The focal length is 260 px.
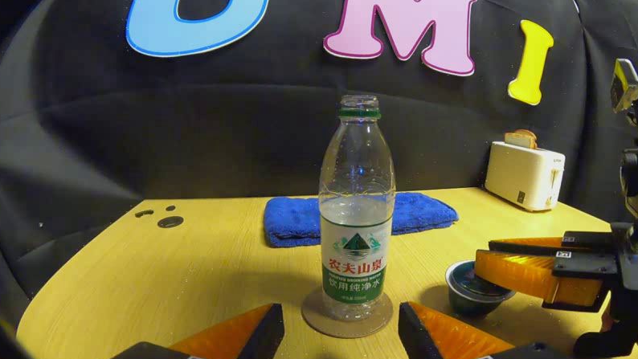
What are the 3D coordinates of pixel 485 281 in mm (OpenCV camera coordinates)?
(166, 116, 199)

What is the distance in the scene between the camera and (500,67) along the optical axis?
503 millimetres

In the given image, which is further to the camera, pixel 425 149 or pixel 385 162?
pixel 425 149

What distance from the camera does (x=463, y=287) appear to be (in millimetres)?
203

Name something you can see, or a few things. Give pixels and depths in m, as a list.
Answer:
- folded blue towel (415, 210): 0.459 m
- round brown coaster (347, 320): 0.228 m
- small dark blue-green teacup (473, 291): 0.194 m

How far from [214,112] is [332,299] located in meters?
0.42

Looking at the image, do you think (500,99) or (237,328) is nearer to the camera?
(237,328)

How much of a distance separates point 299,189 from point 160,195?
329 mm

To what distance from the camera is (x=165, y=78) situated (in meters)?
0.40

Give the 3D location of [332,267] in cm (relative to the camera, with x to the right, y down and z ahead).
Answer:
(1.1, 8.7, 21.1)

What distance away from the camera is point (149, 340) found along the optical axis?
0.18m

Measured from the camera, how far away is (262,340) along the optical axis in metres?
0.10

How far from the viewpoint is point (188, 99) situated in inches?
16.83

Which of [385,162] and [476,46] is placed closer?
[385,162]

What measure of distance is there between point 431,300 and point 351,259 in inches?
6.04

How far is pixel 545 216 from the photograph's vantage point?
461 millimetres

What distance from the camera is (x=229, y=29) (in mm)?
370

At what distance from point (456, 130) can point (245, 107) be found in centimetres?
48.2
